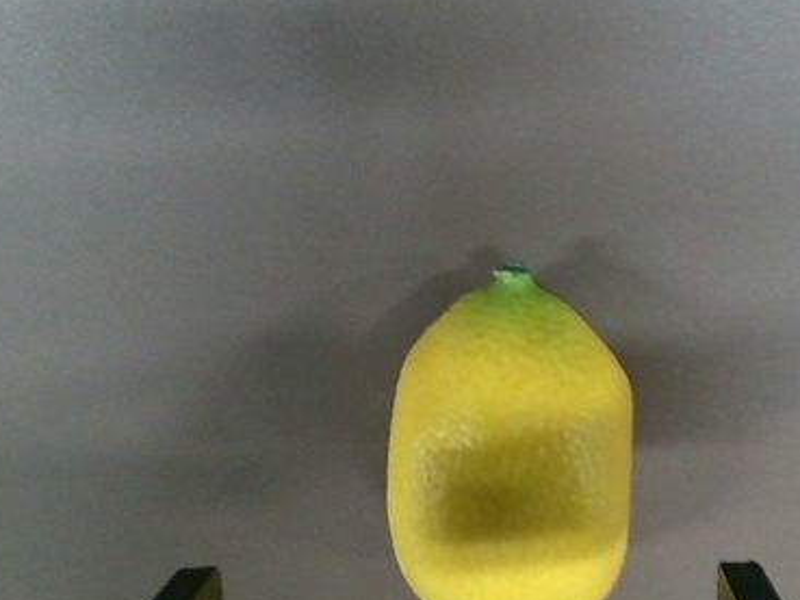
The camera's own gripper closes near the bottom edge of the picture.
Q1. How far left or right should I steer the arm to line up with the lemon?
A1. The sideways correction needed to align the end effector with the lemon is 7 mm right.

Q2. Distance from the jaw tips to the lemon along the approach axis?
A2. Measured along the approach axis, the fingertips are short of the lemon by 19 mm.

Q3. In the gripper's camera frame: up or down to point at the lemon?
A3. For the jaws to point directly at the lemon, the camera frame direction is up.

